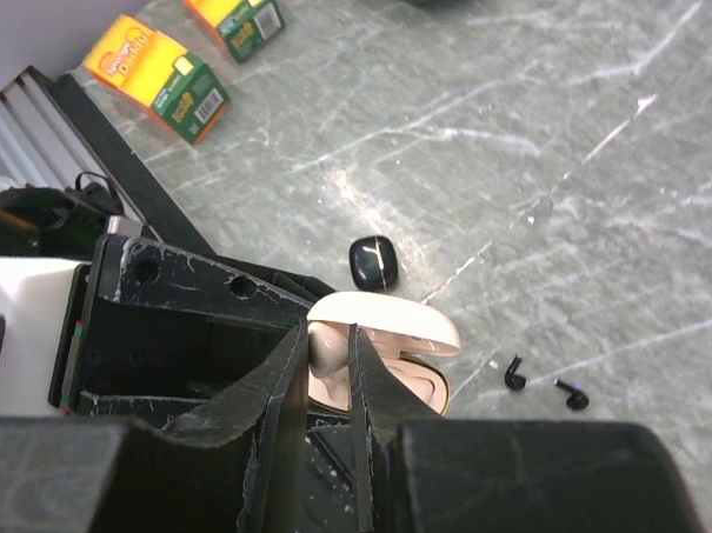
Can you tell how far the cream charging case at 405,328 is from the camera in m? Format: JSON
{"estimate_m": 0.151}
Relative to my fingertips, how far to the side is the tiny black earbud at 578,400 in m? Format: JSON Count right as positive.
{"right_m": 0.206}
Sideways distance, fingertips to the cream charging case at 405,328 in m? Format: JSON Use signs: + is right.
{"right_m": 0.025}
